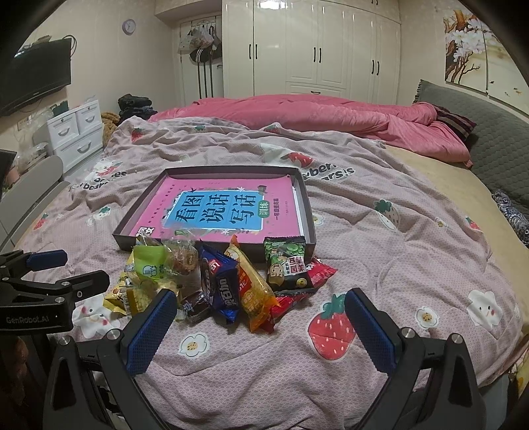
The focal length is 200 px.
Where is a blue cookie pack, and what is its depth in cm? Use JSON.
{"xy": [222, 284], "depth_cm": 18.6}
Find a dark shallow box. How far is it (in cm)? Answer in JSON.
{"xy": [306, 212], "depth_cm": 32.1}
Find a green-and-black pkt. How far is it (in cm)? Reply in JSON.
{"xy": [288, 268], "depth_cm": 21.5}
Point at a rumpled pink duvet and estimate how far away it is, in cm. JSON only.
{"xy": [314, 112], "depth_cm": 72.5}
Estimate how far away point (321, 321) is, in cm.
19.2
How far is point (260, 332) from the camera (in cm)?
19.1
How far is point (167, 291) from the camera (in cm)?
9.8
